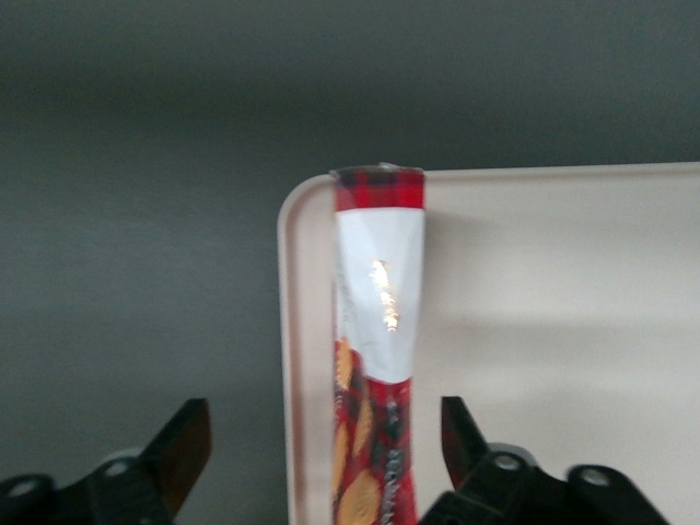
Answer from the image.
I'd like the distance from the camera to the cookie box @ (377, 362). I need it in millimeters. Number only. 184
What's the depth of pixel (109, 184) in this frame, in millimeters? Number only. 290
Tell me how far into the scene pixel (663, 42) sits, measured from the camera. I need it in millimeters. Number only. 290
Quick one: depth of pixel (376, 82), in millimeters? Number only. 293
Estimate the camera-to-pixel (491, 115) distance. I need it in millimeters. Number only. 292
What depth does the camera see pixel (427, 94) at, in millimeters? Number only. 293
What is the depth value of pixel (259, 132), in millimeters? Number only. 292
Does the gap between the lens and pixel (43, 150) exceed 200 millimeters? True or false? True.
